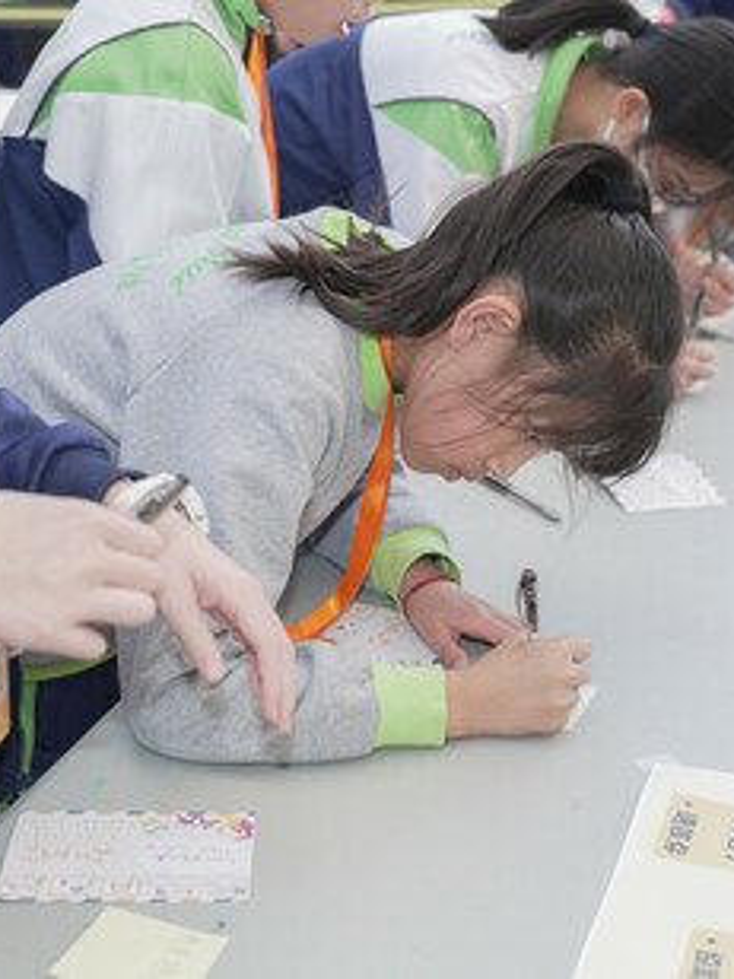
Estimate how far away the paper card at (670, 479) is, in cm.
153.6
